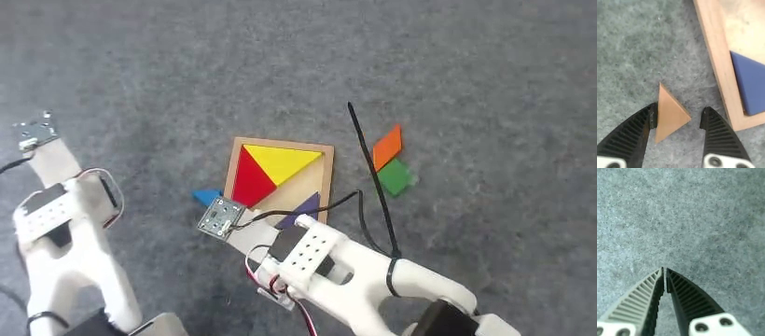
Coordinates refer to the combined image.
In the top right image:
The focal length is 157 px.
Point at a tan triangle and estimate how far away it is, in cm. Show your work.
Pixel: (668, 115)
Edges: (657, 112), (688, 115)
Apparent size = sqrt((688 - 657)^2 + (115 - 112)^2) = 31 px
True size: about 2.2 cm
Distance from the camera = focal length * true size / apparent size = 157 * 2.2 / 31 = 11.1 cm
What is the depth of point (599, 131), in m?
0.125
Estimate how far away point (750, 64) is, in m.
0.095
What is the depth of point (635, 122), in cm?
10.0
